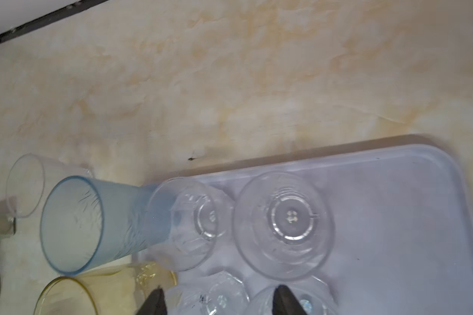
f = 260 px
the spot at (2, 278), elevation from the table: 0.0 inches
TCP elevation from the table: 8.6 inches
